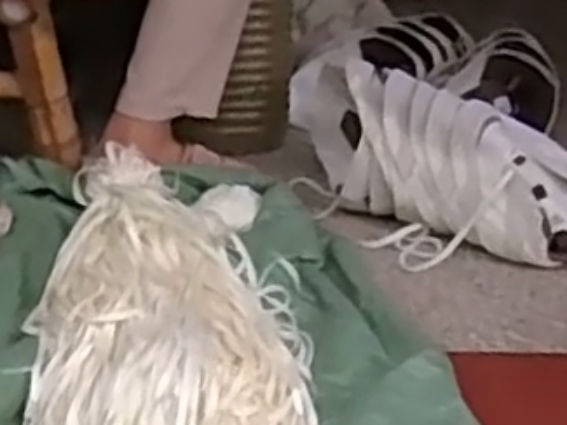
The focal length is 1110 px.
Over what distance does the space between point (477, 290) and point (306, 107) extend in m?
0.46

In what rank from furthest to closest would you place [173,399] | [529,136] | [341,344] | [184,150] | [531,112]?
[531,112] > [184,150] > [529,136] > [341,344] > [173,399]

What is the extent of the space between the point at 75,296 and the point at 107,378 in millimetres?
170

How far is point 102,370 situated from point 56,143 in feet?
1.63

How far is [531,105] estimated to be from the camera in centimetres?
163.9

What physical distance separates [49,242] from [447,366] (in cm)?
49.3

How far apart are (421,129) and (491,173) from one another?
101 mm

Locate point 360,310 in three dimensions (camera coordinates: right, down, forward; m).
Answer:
(0.084, 0.108, 1.216)

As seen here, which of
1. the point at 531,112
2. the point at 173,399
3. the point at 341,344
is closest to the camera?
the point at 173,399

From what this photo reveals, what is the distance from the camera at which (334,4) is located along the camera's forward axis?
192.3cm

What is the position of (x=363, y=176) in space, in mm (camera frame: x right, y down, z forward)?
(100, -44, 1375)

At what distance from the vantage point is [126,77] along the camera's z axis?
56.53 inches

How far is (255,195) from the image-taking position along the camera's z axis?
1.36m

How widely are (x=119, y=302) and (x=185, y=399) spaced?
0.16m

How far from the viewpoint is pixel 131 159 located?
4.474ft

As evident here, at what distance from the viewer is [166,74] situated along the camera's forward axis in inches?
56.33

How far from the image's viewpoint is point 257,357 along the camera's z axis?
1.06 m

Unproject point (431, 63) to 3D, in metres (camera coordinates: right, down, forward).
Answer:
(0.226, -0.227, 1.676)

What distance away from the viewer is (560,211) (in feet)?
4.25

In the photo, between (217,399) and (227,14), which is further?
(227,14)

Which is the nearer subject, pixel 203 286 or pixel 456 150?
pixel 203 286

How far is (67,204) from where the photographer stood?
4.604 feet

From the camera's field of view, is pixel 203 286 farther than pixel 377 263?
No
